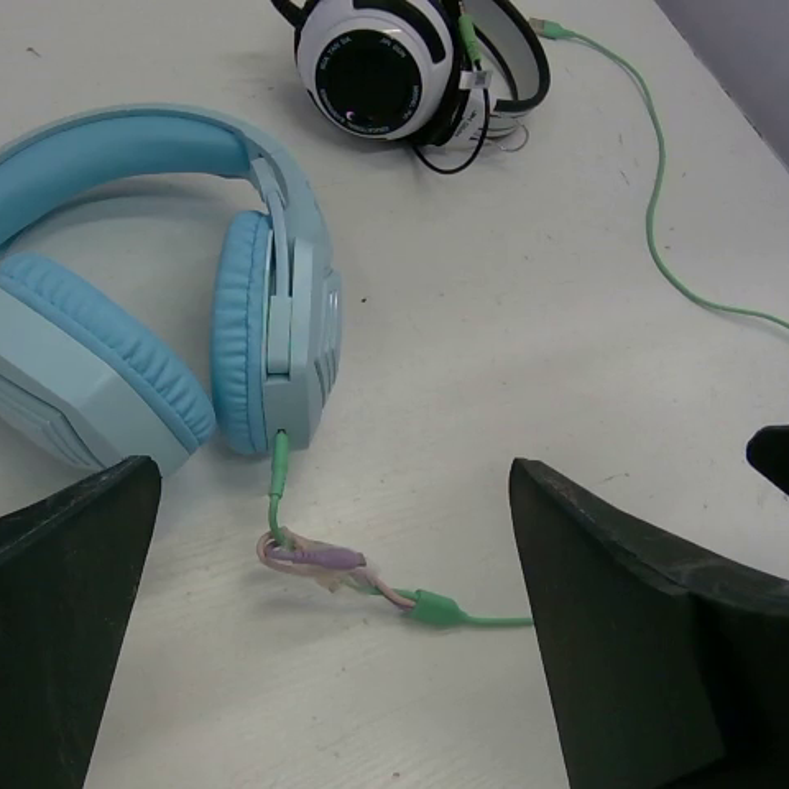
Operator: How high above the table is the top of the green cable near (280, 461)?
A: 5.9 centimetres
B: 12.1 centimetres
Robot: A
